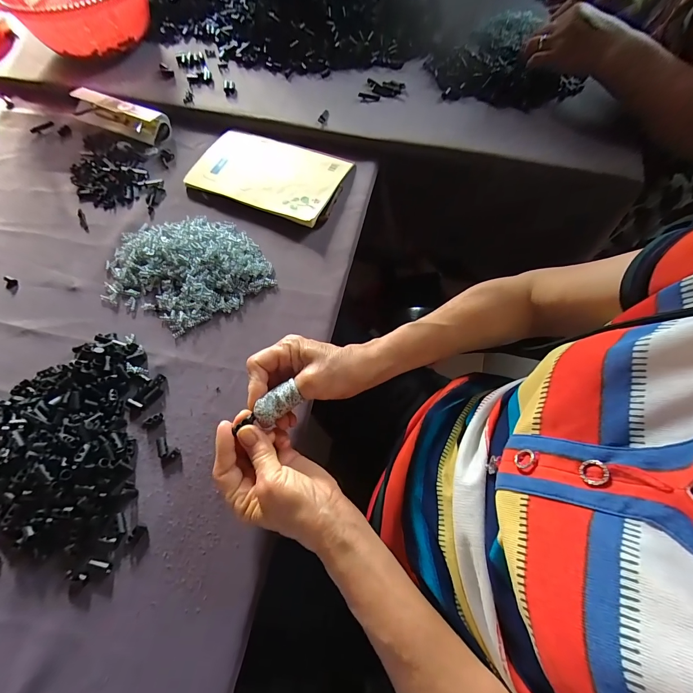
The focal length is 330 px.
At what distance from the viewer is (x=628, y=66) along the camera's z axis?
0.446 meters

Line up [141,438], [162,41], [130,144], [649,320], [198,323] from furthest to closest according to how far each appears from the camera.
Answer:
1. [162,41]
2. [130,144]
3. [198,323]
4. [141,438]
5. [649,320]

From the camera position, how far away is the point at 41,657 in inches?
10.56

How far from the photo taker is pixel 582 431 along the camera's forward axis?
0.209 metres

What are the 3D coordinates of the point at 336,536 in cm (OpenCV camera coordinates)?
(-0.7, 14.3, 24.5)

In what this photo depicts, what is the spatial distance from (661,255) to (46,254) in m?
0.672

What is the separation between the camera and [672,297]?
22.1cm

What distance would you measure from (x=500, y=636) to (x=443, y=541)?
6.5 centimetres

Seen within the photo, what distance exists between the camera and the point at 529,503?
20.8cm

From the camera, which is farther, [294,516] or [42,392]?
[42,392]

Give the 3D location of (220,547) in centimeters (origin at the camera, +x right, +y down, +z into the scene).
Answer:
(-11.5, 18.3, 29.6)

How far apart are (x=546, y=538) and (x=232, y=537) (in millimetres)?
255

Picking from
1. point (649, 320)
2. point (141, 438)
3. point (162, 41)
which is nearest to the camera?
point (649, 320)

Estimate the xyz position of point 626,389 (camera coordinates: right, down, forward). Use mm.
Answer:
(170, 26, 198)

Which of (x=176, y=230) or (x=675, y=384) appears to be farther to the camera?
(x=176, y=230)

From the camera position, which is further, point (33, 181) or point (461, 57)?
point (461, 57)

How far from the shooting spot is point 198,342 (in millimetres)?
377

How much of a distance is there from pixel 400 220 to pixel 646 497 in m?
0.633

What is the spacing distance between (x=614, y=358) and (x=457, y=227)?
21.85 inches

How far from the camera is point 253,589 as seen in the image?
0.284 meters

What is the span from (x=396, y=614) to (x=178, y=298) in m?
0.381

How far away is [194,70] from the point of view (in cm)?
56.9

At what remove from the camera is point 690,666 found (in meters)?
0.127
